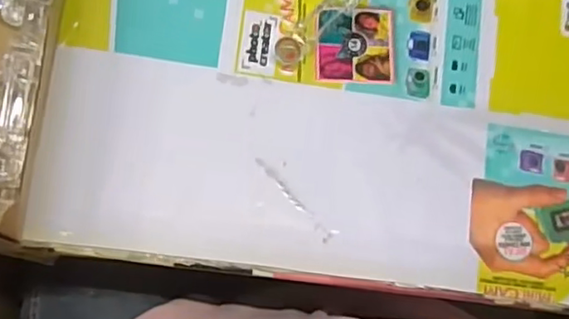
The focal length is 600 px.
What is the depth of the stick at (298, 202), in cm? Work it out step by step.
Opposite edges: (256, 158), (333, 239)
True span ≈ 8.3 cm
Apparent span = √((333 − 256)² + (239 − 158)²) = 112 px
Depth = focal length × true span / apparent span = 600 × 8.3 / 112 = 44.5 cm
